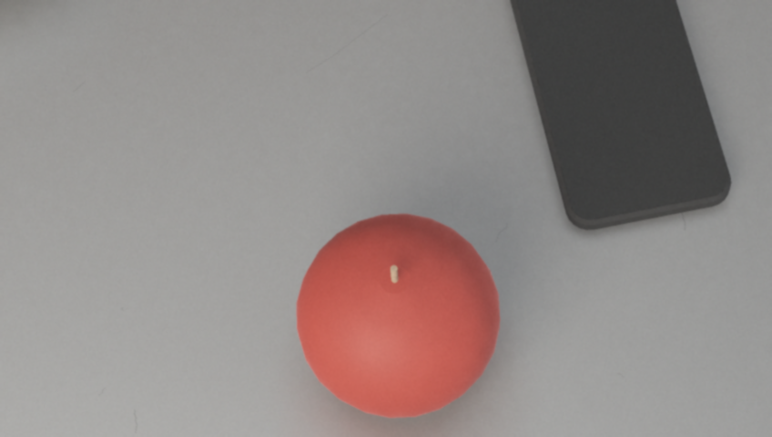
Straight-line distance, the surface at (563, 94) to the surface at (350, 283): 0.153 m.
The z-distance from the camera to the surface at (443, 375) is 0.642 m.
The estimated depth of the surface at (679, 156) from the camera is 0.724 m.
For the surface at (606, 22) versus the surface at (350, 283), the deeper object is the surface at (606, 22).
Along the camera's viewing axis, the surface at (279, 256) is 0.722 m out.
